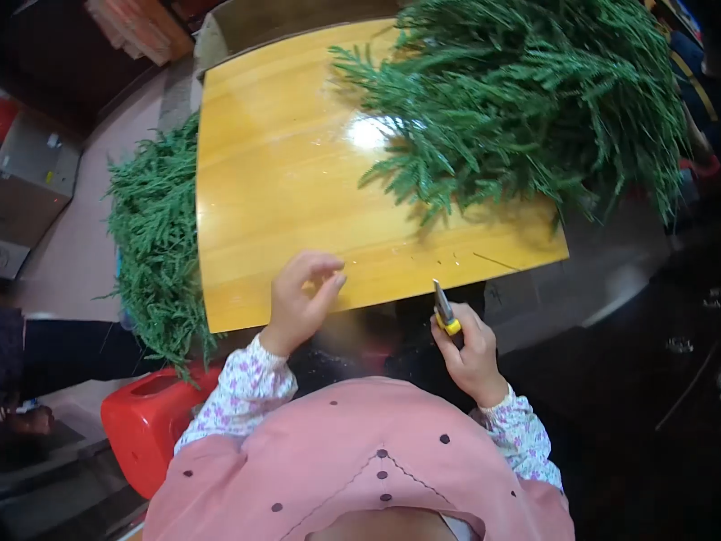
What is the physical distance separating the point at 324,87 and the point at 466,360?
0.486 m

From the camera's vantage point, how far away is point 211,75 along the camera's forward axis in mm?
445

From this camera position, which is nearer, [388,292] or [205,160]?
[388,292]

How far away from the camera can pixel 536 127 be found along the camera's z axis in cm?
26.5

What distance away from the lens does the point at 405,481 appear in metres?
0.186

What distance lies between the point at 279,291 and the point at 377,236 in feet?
0.532

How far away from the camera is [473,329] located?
0.291 meters

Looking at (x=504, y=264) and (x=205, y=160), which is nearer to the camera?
(x=504, y=264)

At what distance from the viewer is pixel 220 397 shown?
299 mm

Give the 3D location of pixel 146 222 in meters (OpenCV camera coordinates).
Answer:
(-0.488, -0.115, 0.493)

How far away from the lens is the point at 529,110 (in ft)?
0.846

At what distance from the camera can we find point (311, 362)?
43.9cm

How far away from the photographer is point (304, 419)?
0.258 m

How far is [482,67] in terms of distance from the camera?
31.4 centimetres

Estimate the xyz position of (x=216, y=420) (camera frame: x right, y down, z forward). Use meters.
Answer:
(-0.184, 0.192, 0.283)

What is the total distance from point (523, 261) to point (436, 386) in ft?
0.781

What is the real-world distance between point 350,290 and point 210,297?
0.743 ft

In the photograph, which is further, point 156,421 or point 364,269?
point 156,421

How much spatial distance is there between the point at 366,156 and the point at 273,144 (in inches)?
6.16

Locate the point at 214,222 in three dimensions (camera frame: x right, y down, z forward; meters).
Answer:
(-0.235, -0.079, 0.400)

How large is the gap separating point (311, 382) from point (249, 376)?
142 millimetres
